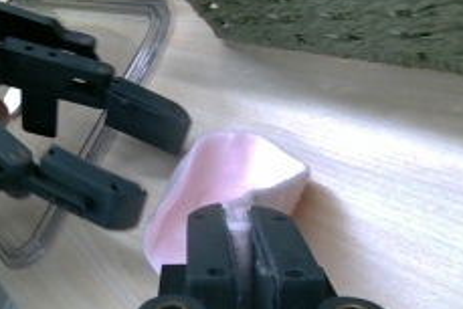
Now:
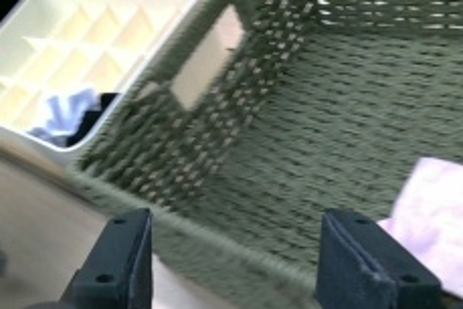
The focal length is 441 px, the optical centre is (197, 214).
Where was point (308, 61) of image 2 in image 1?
out of view
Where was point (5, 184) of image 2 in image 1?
hidden
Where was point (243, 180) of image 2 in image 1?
out of view
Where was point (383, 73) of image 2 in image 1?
out of view
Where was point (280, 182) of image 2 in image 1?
out of view
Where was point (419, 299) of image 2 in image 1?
on the gripper
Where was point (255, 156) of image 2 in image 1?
out of view
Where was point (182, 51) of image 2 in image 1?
out of view
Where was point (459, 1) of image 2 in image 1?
out of view
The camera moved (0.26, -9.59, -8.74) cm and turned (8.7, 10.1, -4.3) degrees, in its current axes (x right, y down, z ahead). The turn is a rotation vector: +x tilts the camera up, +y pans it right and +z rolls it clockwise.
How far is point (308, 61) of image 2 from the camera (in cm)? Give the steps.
Same point in image 1: out of view, so can't triangulate
Estimated depth: about 37.2 cm
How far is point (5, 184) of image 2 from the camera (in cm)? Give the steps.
Same point in image 1: hidden, so can't triangulate
Estimated depth: about 48.9 cm
